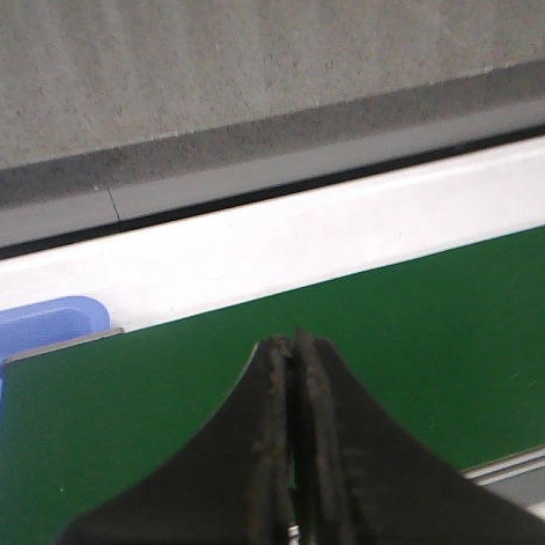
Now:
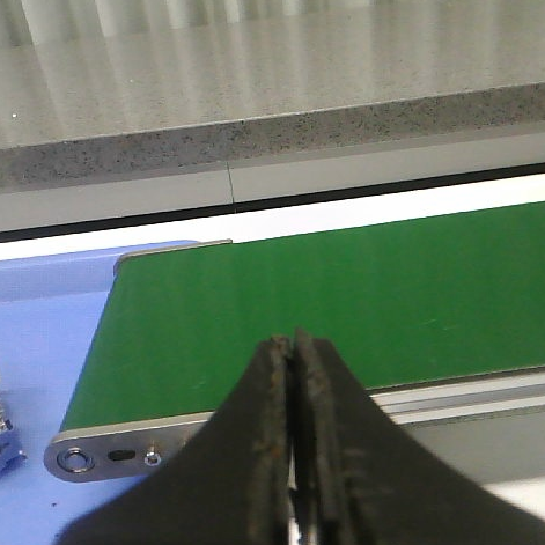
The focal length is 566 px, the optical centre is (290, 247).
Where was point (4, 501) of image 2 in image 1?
out of view
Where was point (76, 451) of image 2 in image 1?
out of view
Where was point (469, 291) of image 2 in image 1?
hidden
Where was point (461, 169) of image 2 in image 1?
[346, 166]
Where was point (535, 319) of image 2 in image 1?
[407, 426]
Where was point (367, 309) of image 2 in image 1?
hidden
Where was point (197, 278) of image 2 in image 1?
[90, 388]
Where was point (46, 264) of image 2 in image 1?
out of view
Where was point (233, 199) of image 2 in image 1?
[117, 216]
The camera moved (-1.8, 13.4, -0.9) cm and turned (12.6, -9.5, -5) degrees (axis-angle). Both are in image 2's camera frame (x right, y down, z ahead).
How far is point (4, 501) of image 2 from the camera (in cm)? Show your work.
In image 1: out of view, so can't triangulate
Estimated depth ≈ 30.2 cm
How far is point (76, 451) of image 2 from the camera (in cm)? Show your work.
In image 1: out of view, so can't triangulate
Estimated depth ≈ 24.6 cm
